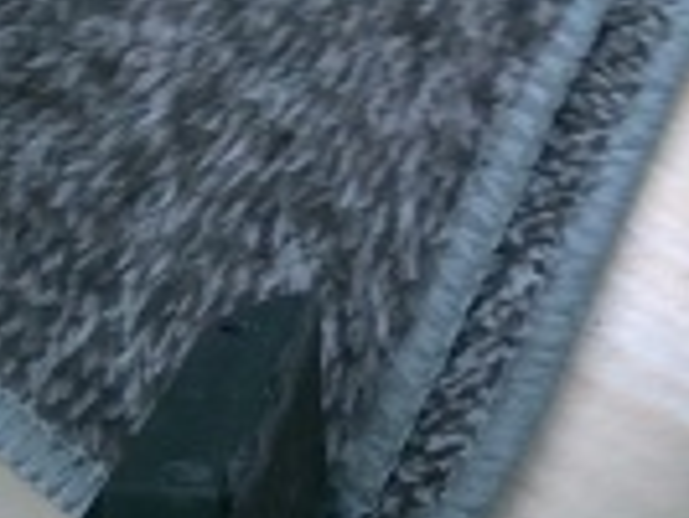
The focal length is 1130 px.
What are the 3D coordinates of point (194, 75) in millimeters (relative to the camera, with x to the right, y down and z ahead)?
(-15, -19, 122)

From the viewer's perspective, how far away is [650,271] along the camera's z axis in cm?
12.2

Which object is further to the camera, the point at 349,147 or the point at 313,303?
the point at 349,147

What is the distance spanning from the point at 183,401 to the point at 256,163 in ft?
0.134

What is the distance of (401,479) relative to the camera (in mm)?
106

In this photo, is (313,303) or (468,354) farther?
(468,354)

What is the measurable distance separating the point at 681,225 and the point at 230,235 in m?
0.051

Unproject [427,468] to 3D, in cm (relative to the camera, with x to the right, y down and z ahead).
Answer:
(0.8, 2.0, 10.8)

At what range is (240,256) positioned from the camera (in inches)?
4.23

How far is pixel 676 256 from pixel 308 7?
0.049m

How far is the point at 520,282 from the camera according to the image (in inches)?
4.73

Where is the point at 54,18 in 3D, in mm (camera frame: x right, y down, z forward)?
(-31, -26, 128)

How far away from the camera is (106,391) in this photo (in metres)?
0.101

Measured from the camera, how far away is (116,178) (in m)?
0.114

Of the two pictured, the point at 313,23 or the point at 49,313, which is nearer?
the point at 49,313

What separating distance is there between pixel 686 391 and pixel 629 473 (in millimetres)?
11

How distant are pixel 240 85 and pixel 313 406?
0.145ft

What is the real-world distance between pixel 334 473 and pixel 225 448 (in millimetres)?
26

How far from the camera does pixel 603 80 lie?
0.133m

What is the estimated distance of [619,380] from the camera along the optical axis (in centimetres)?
11.6

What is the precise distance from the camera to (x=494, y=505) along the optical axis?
111 millimetres
